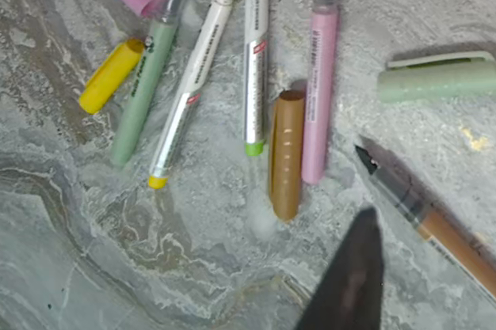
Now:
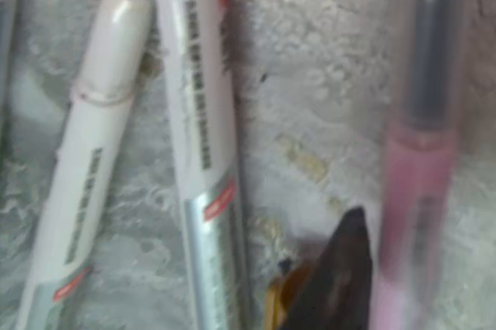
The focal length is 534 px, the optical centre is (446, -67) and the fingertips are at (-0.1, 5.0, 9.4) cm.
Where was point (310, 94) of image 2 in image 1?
[297, 6]
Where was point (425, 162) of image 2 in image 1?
[326, 20]
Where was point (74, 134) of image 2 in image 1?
[209, 17]
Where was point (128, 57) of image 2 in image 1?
out of view
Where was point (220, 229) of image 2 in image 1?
[258, 62]
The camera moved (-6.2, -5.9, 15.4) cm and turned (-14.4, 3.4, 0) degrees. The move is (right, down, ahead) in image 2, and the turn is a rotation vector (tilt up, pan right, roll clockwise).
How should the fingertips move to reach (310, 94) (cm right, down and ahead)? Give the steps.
Match in image 1: (297, 6)
Lens distortion: small
Without the rotation = (297, 6) rotated by (14.4, -3.4, 0) degrees = (263, -129)
Shift in y = -129 - 94 = -223 px
Pixels from centre = -129 - (-67) = -62 px
Depth = (focal length · move down - pixels from centre · move ahead) / shift = (534 · (-5.9) - (-62) · 15.4) / (-223) = (-3150.6 - (-954.8)) / (-223) = -2195.8 / (-223) = 9.8 cm
Right of the camera ≈ -2.5 cm
Down from the camera ≈ 2.8 cm
Offset = (right, down, depth) - fingertips = (-2.5, 2.8, 9.8) - (-0.1, 5.0, 9.4) = (-2.4, -2.2, 0.4) cm
Between the fingers? no
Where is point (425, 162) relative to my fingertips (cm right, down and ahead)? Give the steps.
Match in image 1: (326, 20)
Lens distortion: small
Without the rotation = (326, 20) rotated by (14.4, -3.4, 0) degrees = (293, -115)
Shift in y = -115 - 162 = -277 px
Pixels from centre = -115 - (-67) = -48 px
Depth = (focal length · move down - pixels from centre · move ahead) / shift = (534 · (-5.9) - (-48) · 15.4) / (-277) = (-3150.6 - (-739.2)) / (-277) = -2411.4 / (-277) = 8.7 cm
Right of the camera ≈ -0.3 cm
Down from the camera ≈ 3.5 cm
Offset = (right, down, depth) - fingertips = (-0.3, 3.5, 8.7) - (-0.1, 5.0, 9.4) = (-0.2, -1.5, -0.7) cm
Between the fingers? maybe
